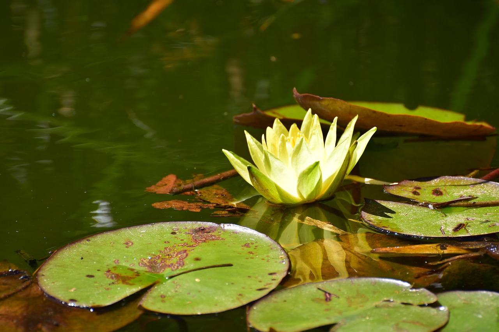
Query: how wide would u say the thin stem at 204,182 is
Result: 0.7 centimetres
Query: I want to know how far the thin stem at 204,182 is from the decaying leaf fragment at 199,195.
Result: 1.9 centimetres
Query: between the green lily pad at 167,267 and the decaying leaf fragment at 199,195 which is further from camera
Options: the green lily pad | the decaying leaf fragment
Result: the decaying leaf fragment
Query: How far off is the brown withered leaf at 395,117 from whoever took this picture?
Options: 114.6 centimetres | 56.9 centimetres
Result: 56.9 centimetres
